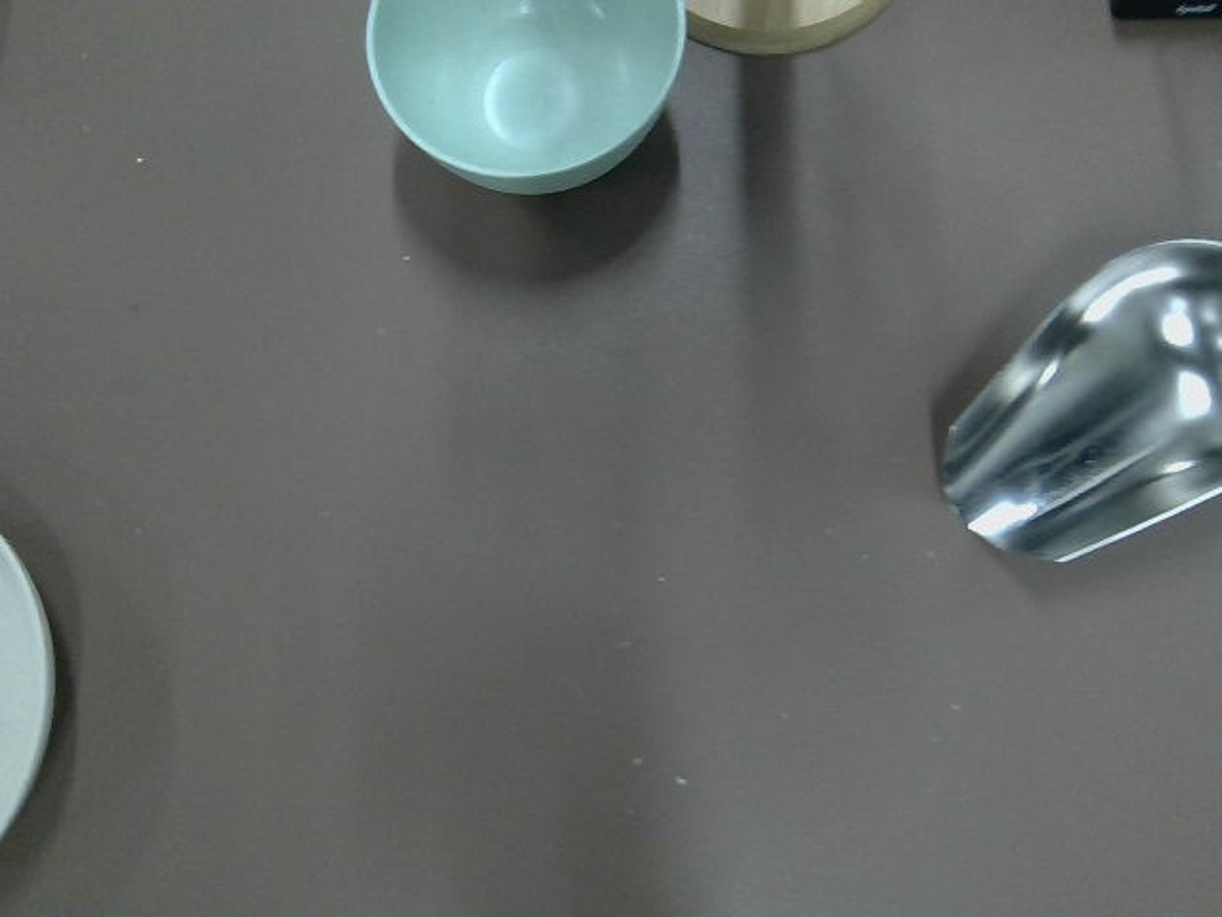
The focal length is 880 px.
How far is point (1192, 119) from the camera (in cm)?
39.9
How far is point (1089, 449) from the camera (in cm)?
35.6
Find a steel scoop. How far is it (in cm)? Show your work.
Pixel: (1089, 440)
Edge pixels: (1082, 287), (1082, 554)
Size in the image = 554 - 287 = 267 px
True size ≈ 10.8 cm
Distance = focal length * true size / size in the image = 880 * 10.8 / 267 = 35.6 cm
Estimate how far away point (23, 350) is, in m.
0.416
